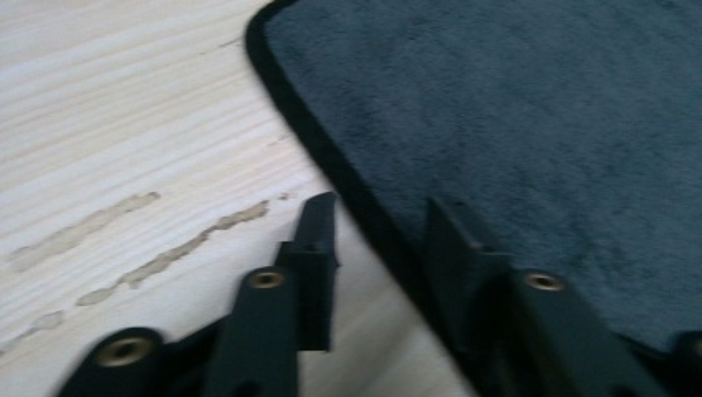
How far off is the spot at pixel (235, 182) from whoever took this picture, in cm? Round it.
12 centimeters.
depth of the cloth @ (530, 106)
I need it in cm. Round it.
14 centimeters.
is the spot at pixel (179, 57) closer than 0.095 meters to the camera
No.
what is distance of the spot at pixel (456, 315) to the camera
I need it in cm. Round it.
8 centimeters.
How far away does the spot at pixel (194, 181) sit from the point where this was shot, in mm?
123 millimeters.
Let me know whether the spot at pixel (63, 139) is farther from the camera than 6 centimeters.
Yes.
